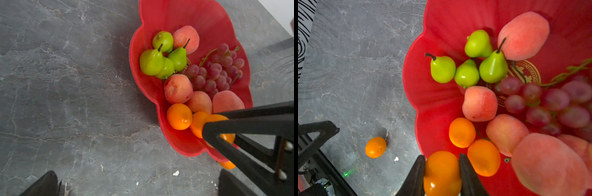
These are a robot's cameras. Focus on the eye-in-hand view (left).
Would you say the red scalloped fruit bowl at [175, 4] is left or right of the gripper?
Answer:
Right
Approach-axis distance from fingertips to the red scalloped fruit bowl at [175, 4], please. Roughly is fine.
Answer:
Roughly 23 cm
